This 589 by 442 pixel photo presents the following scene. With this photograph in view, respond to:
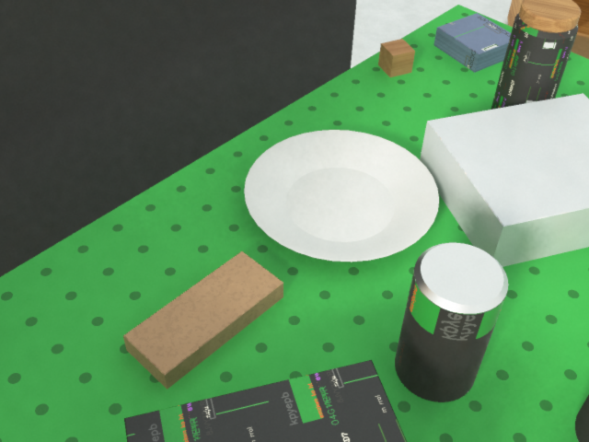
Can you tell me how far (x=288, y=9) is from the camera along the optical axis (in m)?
1.061

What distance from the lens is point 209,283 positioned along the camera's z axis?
617 mm

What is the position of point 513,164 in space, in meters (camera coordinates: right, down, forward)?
(0.212, -0.055, 0.682)

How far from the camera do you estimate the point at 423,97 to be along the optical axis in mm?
861

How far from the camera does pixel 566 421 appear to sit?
554 millimetres

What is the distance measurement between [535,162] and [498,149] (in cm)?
3.7

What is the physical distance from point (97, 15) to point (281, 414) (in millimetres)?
562

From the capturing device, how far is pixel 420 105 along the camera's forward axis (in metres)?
0.849

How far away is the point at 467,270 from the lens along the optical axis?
0.500 metres

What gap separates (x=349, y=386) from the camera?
17.94 inches

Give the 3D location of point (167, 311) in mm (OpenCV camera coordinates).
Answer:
(-106, 76, 594)

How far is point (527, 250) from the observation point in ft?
2.163

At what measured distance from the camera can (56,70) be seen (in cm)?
81.2

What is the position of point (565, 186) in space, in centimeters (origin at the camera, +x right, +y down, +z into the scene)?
(25.3, -3.2, 66.1)

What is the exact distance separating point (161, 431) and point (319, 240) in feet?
0.951

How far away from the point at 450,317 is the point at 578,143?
1.049 feet

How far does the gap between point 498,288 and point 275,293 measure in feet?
0.672
